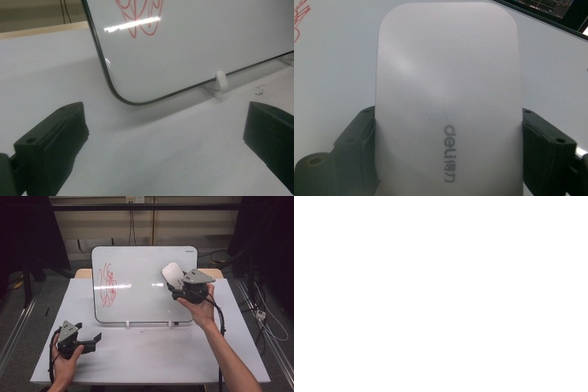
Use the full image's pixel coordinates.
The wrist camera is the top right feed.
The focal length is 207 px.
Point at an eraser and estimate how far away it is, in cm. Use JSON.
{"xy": [447, 111], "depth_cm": 8.2}
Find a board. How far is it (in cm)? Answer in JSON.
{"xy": [319, 79], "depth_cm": 21.5}
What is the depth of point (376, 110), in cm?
8.5
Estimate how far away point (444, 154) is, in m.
0.08
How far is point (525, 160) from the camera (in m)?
0.08
